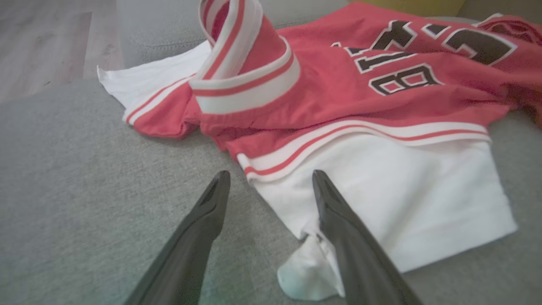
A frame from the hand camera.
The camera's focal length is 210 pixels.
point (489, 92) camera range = 15 centimetres.
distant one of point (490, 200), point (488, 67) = Point (488, 67).
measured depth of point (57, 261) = 9 centimetres.
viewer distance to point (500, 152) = 13 centimetres.
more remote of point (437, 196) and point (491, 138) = Point (491, 138).
